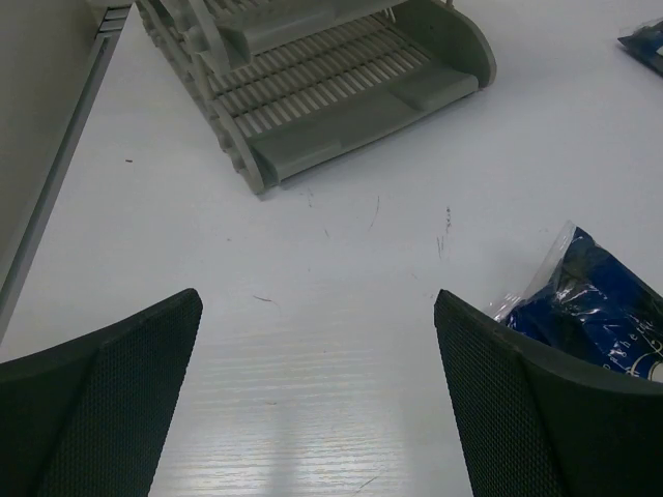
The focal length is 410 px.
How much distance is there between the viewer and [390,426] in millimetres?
225

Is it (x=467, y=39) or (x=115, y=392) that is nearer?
(x=115, y=392)

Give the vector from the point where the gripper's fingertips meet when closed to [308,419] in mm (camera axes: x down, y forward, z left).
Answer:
(79, 81, 7)

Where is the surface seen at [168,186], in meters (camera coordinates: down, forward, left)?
(-0.055, 0.340, 0.137)

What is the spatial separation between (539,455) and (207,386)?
21.0cm

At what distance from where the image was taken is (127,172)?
1.166 feet

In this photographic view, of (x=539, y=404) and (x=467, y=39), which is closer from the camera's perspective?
(x=539, y=404)

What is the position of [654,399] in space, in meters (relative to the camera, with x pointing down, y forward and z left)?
(0.016, 0.045, -0.036)

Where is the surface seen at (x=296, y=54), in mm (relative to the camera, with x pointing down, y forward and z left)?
(-205, 420, 36)

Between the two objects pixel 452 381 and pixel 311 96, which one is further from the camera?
pixel 311 96

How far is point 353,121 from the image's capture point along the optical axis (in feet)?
1.155

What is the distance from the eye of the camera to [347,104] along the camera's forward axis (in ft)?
1.210

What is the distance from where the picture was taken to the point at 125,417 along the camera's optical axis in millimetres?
98

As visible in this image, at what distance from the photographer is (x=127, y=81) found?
43.5cm

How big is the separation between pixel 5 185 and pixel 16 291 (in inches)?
5.00

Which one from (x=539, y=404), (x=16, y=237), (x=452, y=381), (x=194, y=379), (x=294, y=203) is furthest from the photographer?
(x=16, y=237)

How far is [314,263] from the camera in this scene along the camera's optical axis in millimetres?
288

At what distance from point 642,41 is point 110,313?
1.719ft

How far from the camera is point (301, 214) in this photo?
313mm

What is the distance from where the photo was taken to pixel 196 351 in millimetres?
257

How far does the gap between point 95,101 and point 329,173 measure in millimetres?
273

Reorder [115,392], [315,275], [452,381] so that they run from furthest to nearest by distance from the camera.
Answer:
[315,275] → [452,381] → [115,392]

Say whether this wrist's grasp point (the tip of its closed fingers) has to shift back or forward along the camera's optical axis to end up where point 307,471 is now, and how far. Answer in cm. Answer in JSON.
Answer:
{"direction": "forward", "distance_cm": 6.6}

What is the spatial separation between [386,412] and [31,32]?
20.71 inches

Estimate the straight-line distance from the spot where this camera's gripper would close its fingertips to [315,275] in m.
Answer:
0.133

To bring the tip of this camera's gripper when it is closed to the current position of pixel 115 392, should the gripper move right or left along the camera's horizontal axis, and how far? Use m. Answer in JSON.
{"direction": "left", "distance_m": 0.044}

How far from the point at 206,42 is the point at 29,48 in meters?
0.329
